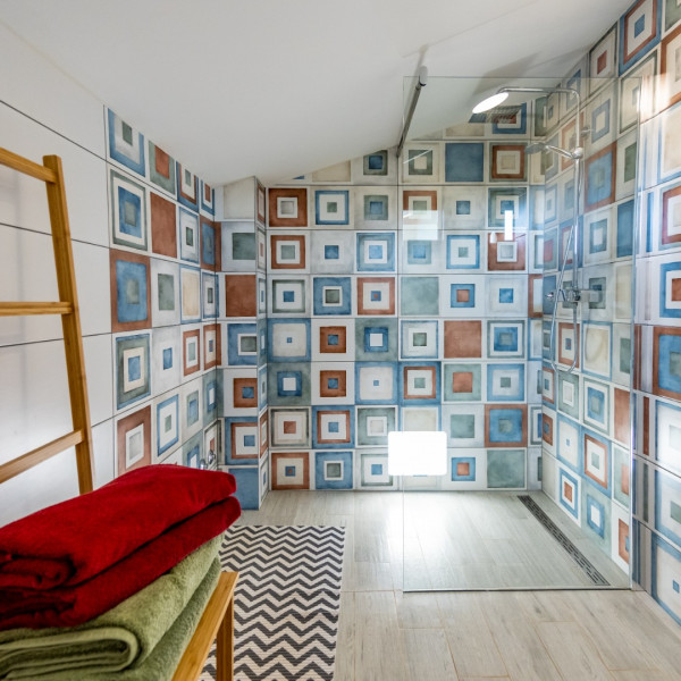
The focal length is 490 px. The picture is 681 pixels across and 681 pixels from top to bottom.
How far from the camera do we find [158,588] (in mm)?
701

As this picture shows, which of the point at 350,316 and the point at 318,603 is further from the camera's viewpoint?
the point at 350,316

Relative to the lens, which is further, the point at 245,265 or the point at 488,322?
the point at 245,265

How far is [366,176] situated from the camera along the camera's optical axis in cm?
286

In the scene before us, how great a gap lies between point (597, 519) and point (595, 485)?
0.14 metres

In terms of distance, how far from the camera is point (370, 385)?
2.89 m

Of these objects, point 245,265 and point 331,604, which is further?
point 245,265

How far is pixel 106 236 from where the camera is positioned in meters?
1.52

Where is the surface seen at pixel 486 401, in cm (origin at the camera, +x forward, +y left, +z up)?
(210, -63, -26)

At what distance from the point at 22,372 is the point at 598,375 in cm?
200

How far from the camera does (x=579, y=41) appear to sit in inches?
82.8

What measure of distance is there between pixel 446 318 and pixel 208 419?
139 cm

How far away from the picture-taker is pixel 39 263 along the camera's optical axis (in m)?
1.17

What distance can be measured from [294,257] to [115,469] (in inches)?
66.1

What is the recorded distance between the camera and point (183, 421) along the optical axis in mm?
2240

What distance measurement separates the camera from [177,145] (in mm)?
1970

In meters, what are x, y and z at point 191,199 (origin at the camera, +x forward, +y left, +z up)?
(2.32, 0.71, 0.68)

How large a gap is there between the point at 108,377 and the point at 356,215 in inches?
70.4

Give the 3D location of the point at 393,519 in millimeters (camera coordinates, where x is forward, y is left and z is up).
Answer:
(2559, -278, -942)

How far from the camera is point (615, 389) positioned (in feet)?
6.46

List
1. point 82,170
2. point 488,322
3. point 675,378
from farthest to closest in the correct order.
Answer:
point 488,322 → point 675,378 → point 82,170

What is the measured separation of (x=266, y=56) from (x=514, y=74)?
4.06 ft

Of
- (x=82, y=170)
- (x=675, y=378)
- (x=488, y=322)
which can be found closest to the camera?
(x=82, y=170)
